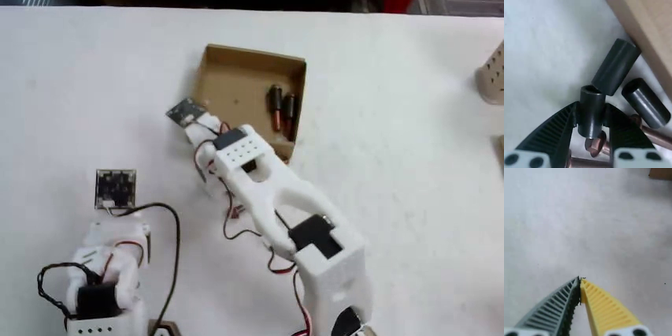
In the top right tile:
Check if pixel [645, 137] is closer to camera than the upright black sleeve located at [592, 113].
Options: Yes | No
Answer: Yes
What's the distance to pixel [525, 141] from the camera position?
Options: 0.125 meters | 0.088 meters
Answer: 0.088 meters
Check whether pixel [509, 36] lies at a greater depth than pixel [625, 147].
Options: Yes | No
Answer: Yes
